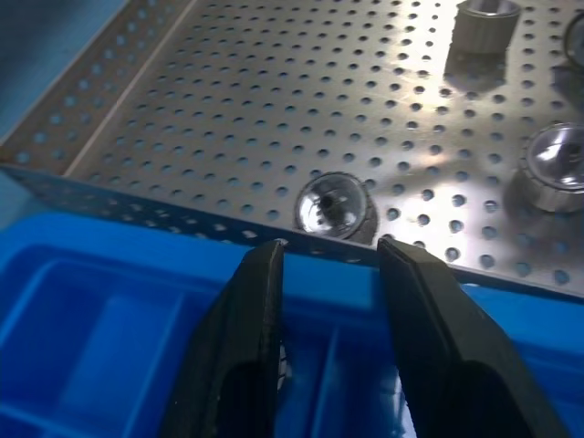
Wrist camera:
[request] Check which of the surface at (379,290) and the surface at (84,369) is farther from the camera.
[reply] The surface at (84,369).
[request] Depth estimate for the surface at (354,278), please. Report lengths in cm.
[reply] 9.8 centimetres.
[request] Who's farther from the camera here, the surface at (235,36) or the surface at (530,161)?
[reply] The surface at (235,36).
